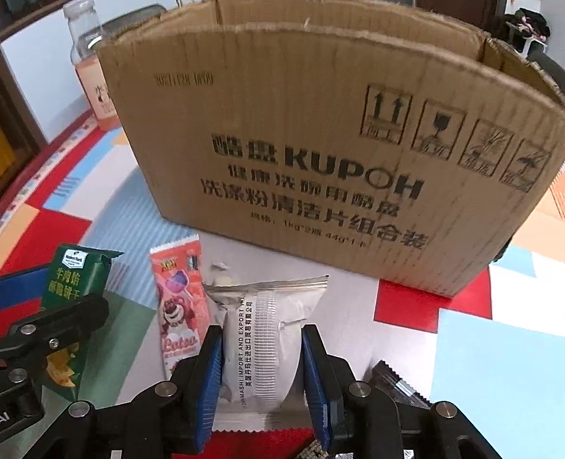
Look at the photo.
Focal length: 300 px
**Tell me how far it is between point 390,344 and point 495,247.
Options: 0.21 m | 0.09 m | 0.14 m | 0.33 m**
0.09 m

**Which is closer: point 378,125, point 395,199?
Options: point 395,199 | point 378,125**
point 378,125

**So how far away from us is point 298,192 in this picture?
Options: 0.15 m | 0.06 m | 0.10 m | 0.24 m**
0.15 m

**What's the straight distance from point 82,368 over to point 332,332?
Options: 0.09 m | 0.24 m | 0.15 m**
0.15 m

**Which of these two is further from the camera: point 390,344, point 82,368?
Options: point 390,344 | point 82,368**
point 390,344

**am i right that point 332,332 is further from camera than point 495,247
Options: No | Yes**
Yes

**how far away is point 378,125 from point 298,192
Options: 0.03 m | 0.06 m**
0.06 m

